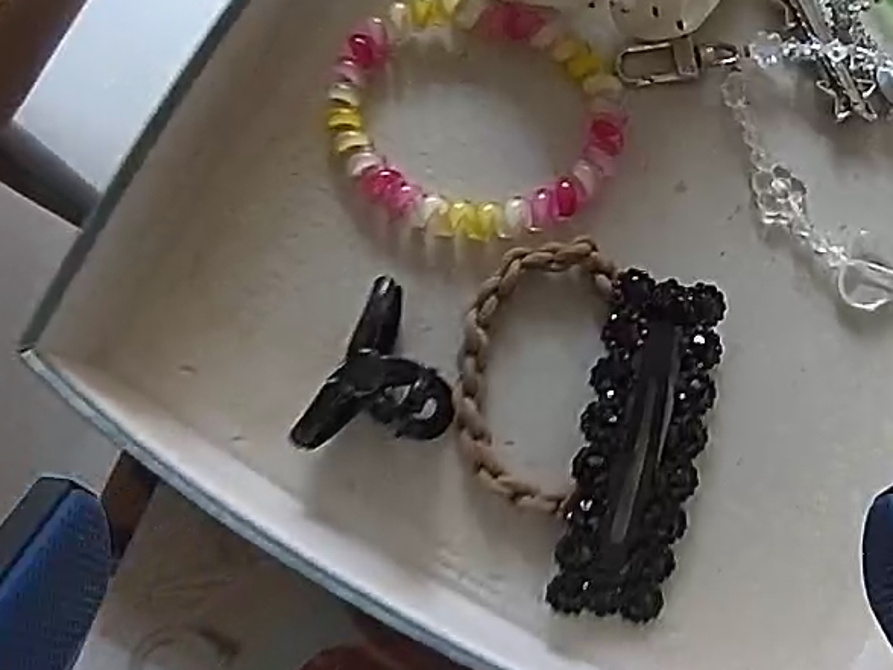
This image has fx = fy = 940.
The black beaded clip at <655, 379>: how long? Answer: The object referred to as the black beaded clip at <655, 379> is roughly 79 millimeters long.
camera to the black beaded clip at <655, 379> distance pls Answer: Looking through the camera, the black beaded clip at <655, 379> is about 207 millimeters away.
